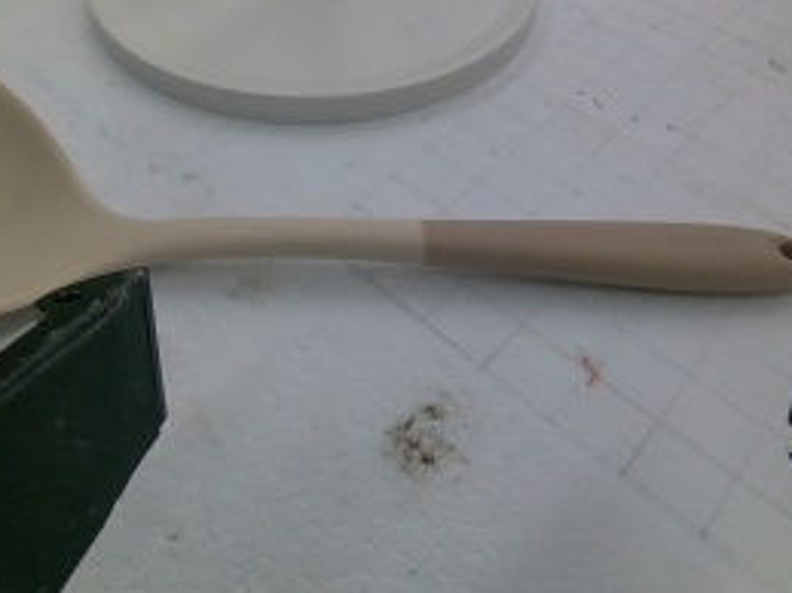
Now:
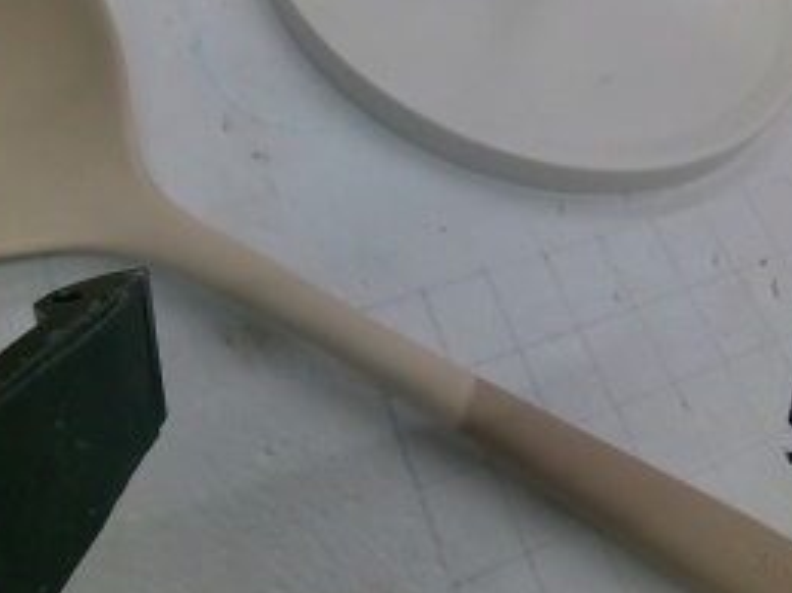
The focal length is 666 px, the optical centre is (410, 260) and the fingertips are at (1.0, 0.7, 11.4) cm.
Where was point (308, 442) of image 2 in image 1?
[327, 330]
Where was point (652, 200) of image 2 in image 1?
[484, 88]
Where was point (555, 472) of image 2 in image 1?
[507, 254]
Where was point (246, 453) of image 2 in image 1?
[283, 356]
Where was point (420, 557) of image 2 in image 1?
[448, 361]
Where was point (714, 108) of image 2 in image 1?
[491, 16]
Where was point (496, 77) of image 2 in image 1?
[332, 56]
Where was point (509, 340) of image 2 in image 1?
[434, 208]
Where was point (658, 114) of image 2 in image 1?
[456, 33]
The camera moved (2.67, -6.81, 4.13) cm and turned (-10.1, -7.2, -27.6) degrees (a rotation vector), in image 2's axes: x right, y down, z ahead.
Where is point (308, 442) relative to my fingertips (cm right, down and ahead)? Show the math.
Same point in image 1: (327, 330)
Lens distortion: small
Without the rotation = (327, 330) rotated by (10.1, 7.2, 27.6) degrees = (413, 190)
Shift in y = 190 - 442 = -252 px
Pixels from centre = 190 - 260 = -70 px
Depth = (focal length × move down - pixels from centre × move ahead) / shift = (666 × (-6.81) - (-70) × 4.13) / (-252) = (-4535.46 - (-289.1)) / (-252) = -4246.36 / (-252) = 16.9 cm
Right of the camera = (x - centre x) × depth / focal length = (308 - 410) × 16.9 / 666 = -2.6 cm
Down from the camera = (y - centre y) × depth / focal length = (442 - 260) × 16.9 / 666 = 4.6 cm
Offset = (right, down, depth) - fingertips = (-2.6, 4.6, 16.9) - (1.0, 0.7, 11.4) = (-3.6, 3.9, 5.5) cm
Between the fingers? no
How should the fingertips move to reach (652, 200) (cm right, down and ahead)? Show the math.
Same point in image 1: (484, 88)
Lens distortion: small
Without the rotation = (484, 88) rotated by (10.1, 7.2, 27.6) degrees = (682, 34)
Shift in y = 34 - 200 = -166 px
Pixels from centre = 34 - 260 = -226 px
Depth = (focal length × move down - pixels from centre × move ahead) / shift = (666 × (-6.81) - (-226) × 4.13) / (-166) = (-4535.46 - (-933.38)) / (-166) = -3602.08 / (-166) = 21.7 cm
Right of the camera = (x - centre x) × depth / focal length = (652 - 410) × 21.7 / 666 = 7.9 cm
Down from the camera = (y - centre y) × depth / focal length = (200 - 260) × 21.7 / 666 = -2.0 cm
Offset = (right, down, depth) - fingertips = (7.9, -2.0, 21.7) - (1.0, 0.7, 11.4) = (6.9, -2.7, 10.3) cm
Between the fingers? no
